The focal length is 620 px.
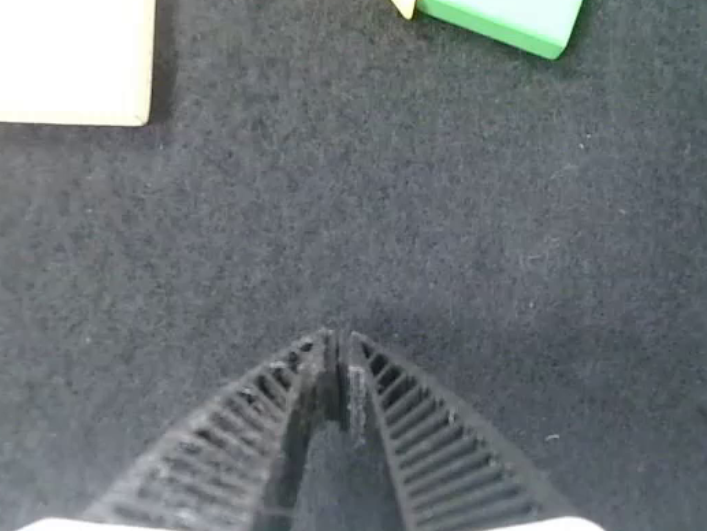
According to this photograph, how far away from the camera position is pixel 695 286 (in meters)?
0.148

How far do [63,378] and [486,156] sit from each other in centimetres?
11.1

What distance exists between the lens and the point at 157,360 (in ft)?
0.479

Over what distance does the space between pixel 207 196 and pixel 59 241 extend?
0.035 meters

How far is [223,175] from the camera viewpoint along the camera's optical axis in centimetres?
14.8

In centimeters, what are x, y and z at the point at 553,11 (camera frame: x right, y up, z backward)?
(4.8, 6.1, -14.6)

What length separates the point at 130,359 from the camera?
0.479 feet

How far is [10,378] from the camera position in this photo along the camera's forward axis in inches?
5.72

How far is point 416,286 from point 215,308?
48 millimetres

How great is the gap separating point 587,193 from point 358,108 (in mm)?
59

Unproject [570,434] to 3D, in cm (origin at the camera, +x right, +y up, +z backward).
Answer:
(5.1, -4.0, -14.6)

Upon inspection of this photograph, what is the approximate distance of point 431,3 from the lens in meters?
0.148

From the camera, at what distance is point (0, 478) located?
0.144m

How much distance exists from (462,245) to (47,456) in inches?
4.20

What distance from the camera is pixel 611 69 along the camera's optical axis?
0.151 metres

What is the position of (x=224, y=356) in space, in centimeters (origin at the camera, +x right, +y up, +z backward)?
(-3.0, -2.1, -14.6)

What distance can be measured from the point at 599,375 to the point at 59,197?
0.439ft

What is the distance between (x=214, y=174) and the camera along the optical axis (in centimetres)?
14.8
